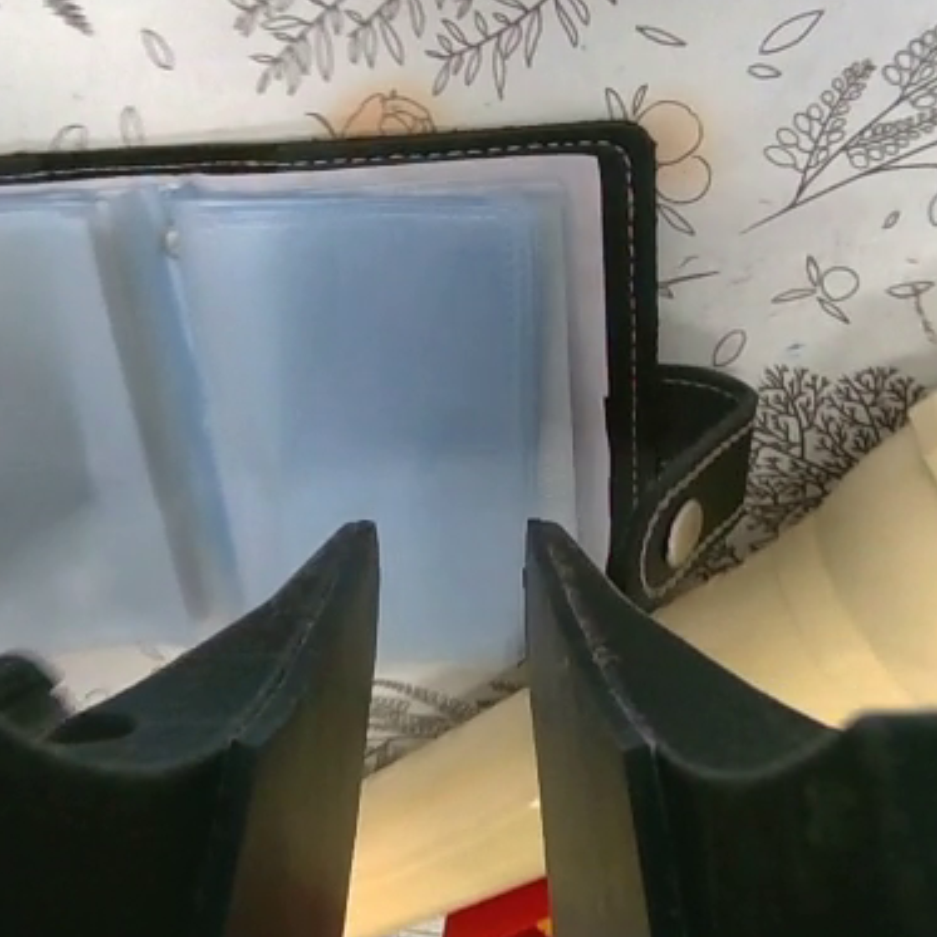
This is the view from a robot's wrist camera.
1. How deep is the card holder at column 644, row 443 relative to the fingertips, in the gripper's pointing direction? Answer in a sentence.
The gripper's remaining advance to be level with the card holder at column 644, row 443 is 2.4 cm.
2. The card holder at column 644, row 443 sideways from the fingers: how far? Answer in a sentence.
To line the gripper up with the card holder at column 644, row 443, it needs to move 3.3 cm to the right.
